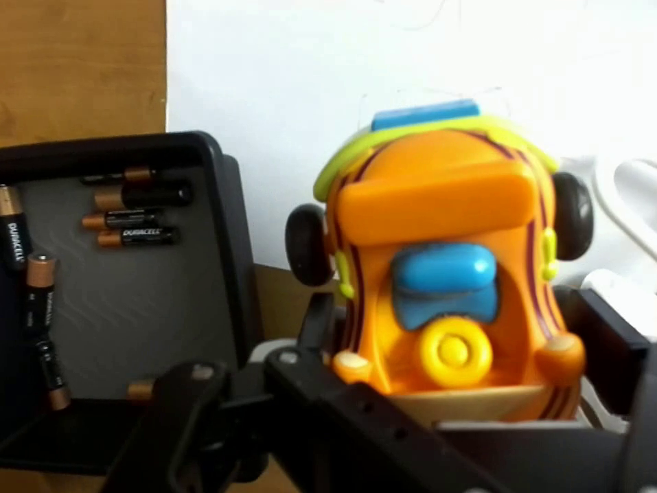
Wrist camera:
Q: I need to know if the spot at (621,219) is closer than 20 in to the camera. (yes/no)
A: Yes.
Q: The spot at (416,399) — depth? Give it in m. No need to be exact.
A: The spot at (416,399) sits about 0.13 m away.
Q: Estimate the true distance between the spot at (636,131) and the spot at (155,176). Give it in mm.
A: Around 233 mm.
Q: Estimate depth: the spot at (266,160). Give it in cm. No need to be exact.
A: Maybe 27 cm.
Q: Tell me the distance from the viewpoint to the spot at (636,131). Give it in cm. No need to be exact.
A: The camera is 22 cm from the spot at (636,131).
